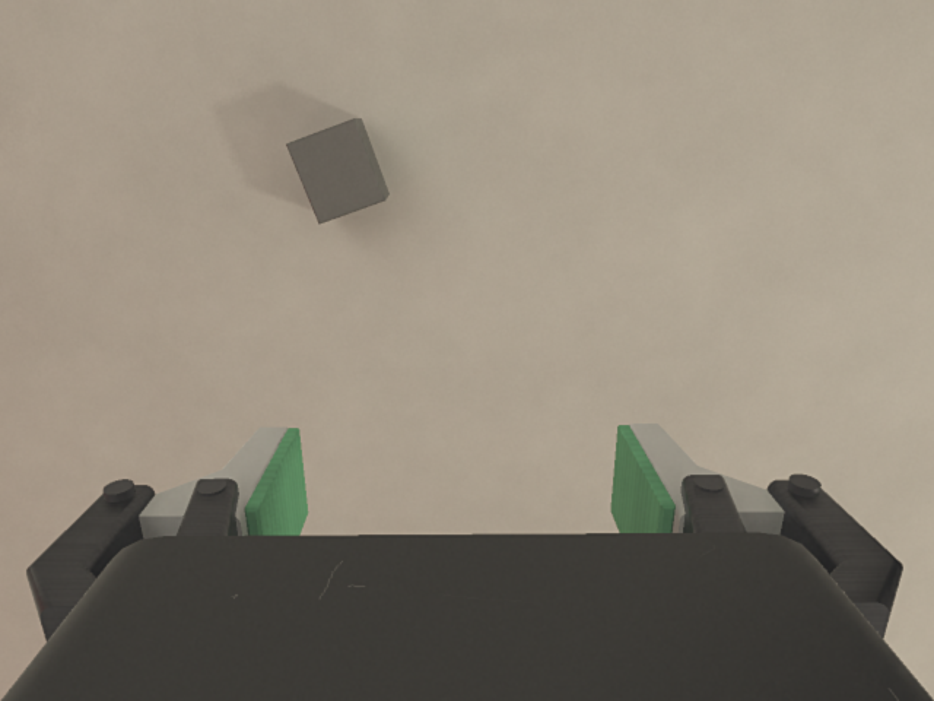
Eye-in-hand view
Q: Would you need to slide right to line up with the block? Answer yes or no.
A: No.
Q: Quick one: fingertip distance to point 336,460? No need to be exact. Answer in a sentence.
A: Point 336,460 lies roughly 160 mm from the fingertips.
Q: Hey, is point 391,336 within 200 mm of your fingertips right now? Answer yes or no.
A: Yes.
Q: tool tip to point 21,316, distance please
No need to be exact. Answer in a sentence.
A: The distance separating point 21,316 from the fingertips is 217 mm.
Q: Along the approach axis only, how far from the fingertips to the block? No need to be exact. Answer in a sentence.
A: In the pointing direction, the distance still to close between the jaws and the block is 109 mm.
